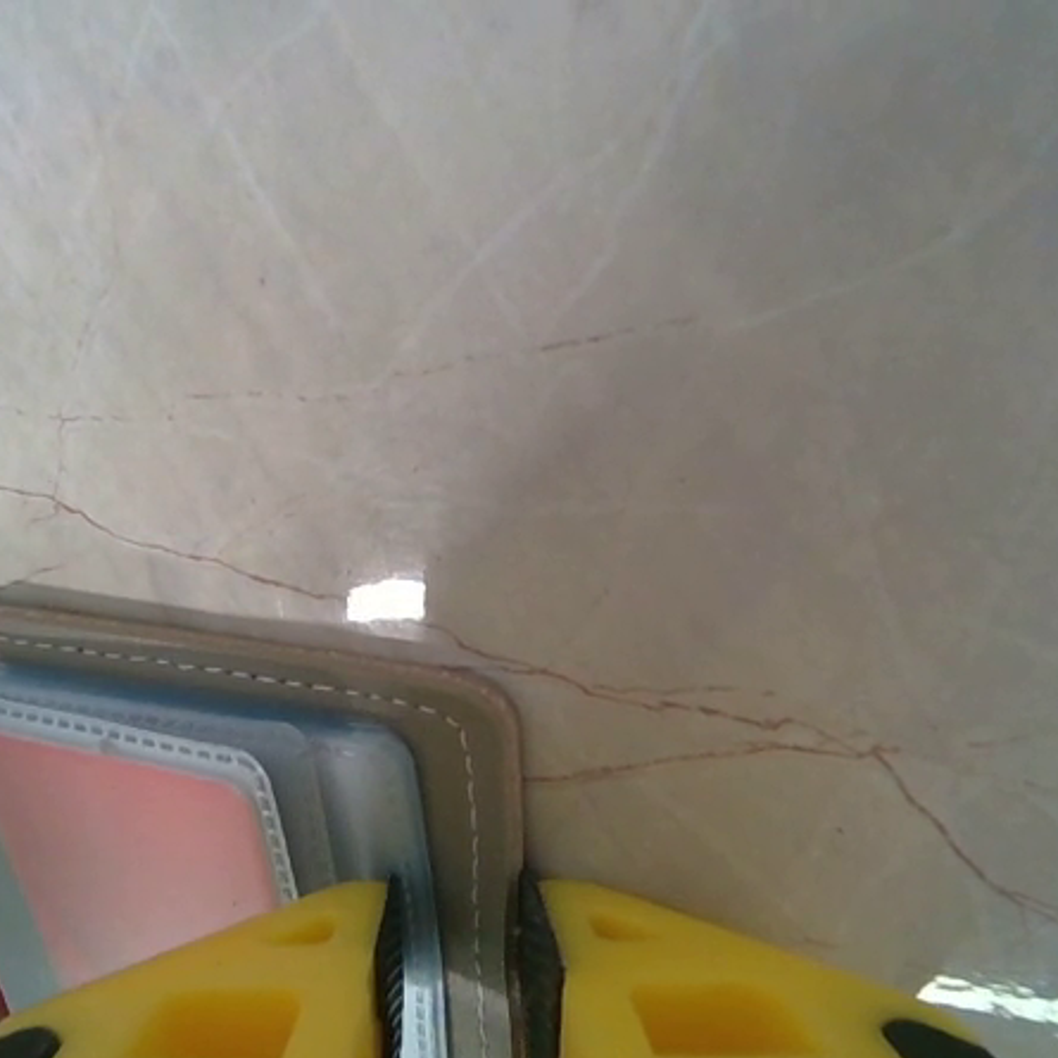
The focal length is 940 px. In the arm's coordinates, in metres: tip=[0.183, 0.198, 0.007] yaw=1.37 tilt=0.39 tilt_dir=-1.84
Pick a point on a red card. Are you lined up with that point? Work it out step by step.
Red card: at (129, 833)
Going straight down, the gripper lands at: (464, 926)
Gap right in the image ≈ -0.035 m
Gap up in the image ≈ 0.007 m
Image right, in the arm's axes = (cos(yaw), sin(yaw)) = (cos(1.37), sin(1.37)) = (0.199, 0.980)
Image up, in the arm's axes = (-sin(yaw), cos(yaw)) = (-0.980, 0.199)
Move = gap right · image right + gap up · image up = -0.035 · (0.199, 0.980) + 0.007 · (-0.980, 0.199) = (-0.014, -0.033) m
Goal = tip + move = (0.183, 0.198) + (-0.014, -0.033) = (0.169, 0.165) m
Length of the move = √((-0.014)² + (-0.033)²) = 0.036 m
Lined up (within 0.02 m)? 0.036 ≥ 0.02, so no
